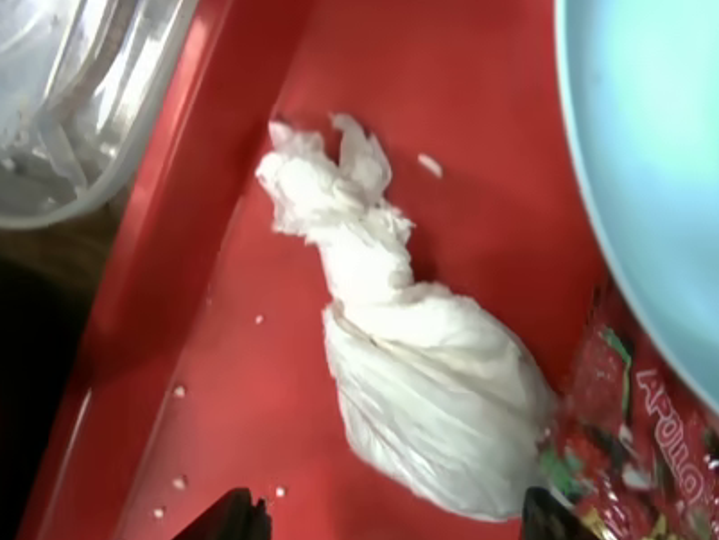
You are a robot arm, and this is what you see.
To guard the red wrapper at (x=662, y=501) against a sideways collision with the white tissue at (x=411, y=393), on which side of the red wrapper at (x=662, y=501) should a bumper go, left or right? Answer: left
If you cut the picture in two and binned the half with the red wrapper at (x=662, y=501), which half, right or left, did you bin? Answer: right
